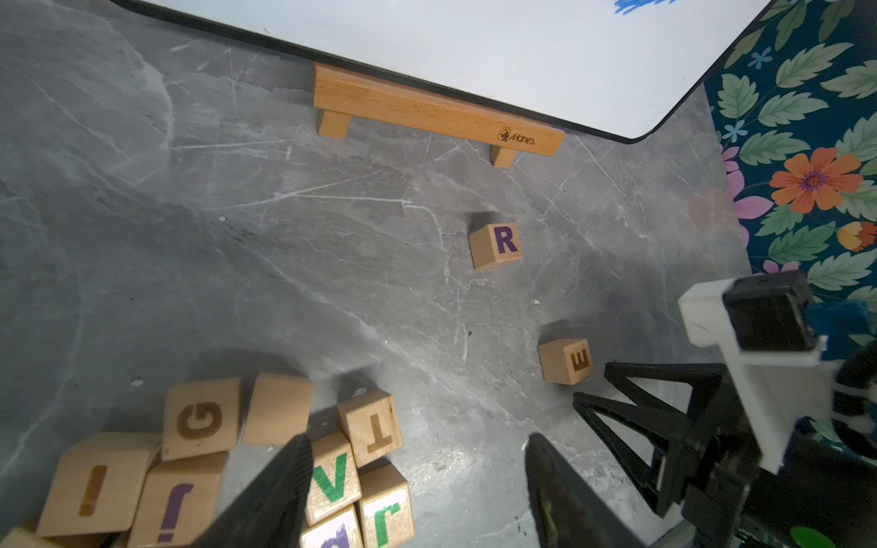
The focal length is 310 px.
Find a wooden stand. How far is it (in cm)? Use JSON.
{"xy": [348, 96], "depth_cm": 18.1}
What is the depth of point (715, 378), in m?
0.21
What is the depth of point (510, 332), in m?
0.27
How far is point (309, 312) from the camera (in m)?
0.20
